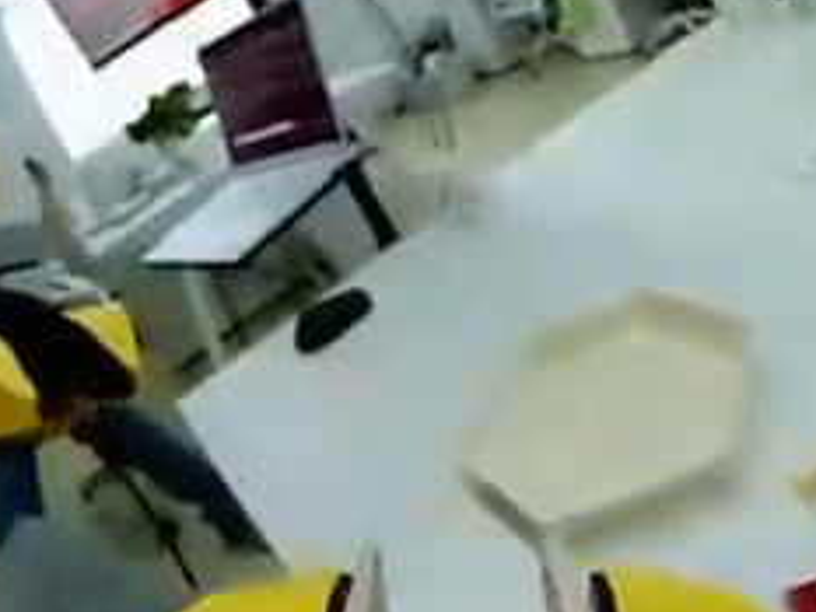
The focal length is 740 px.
**width check, the beige hexagonal tray near (621, 410) vs 10 inches: is it wider
Reply YES or NO.**
NO.

**Need depth of the beige hexagonal tray near (621, 410) from the camera. (Unit: inches) Just the number.**
19.6

